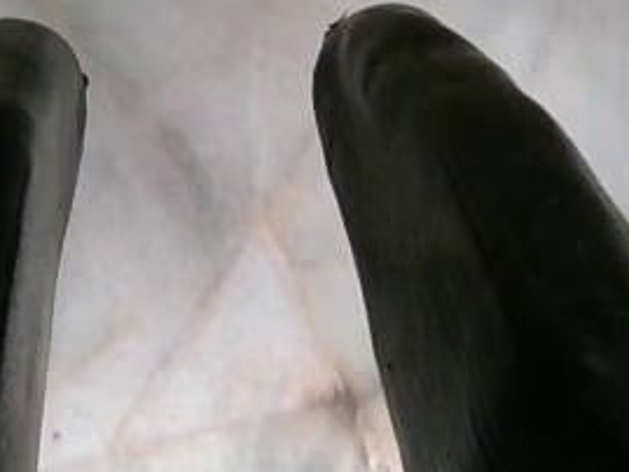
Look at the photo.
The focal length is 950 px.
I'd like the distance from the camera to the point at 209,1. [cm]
62.6 centimetres
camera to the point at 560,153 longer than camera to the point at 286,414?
no
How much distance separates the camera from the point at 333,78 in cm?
9.9 centimetres
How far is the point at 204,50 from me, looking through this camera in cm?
63.0 centimetres
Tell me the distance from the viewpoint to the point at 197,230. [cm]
64.7 centimetres
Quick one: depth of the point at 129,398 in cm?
65.3 centimetres
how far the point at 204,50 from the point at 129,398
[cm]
24.3 centimetres
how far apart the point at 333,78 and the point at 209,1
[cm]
55.0 centimetres
